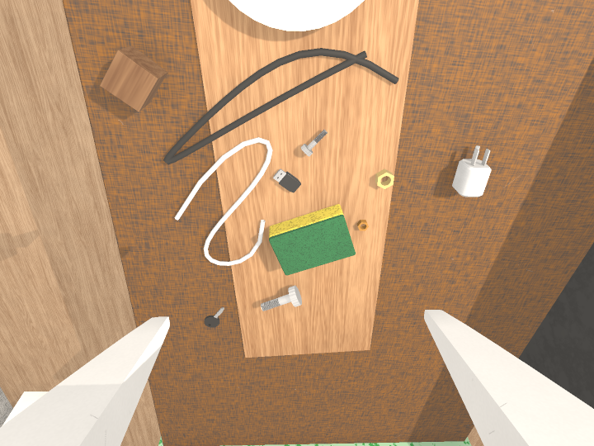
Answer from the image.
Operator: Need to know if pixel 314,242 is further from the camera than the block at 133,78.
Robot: yes
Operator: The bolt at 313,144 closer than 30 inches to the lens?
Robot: yes
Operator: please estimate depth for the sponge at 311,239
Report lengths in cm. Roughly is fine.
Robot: 43 centimetres
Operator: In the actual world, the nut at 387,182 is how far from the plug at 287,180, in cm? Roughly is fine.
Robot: 12 centimetres
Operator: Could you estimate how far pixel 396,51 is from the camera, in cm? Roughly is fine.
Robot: 35 centimetres
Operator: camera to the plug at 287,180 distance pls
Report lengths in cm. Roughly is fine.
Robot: 41 centimetres
